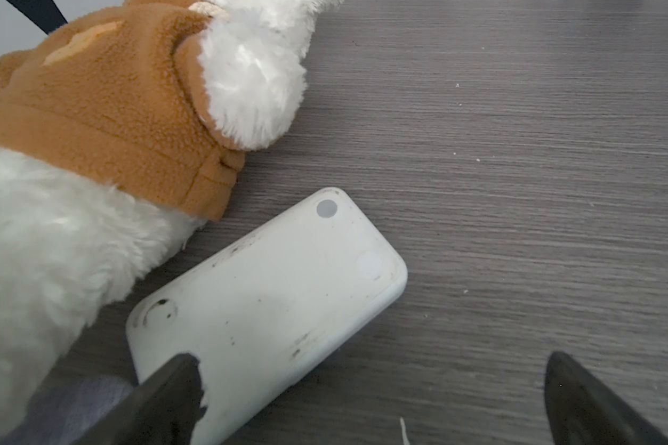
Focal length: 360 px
Operator: left or right for the white case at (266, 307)
Robot: left
Operator: What forward advance puts the fingertips level with the white case? In centimetres, please. No need to be exact.
Robot: 5
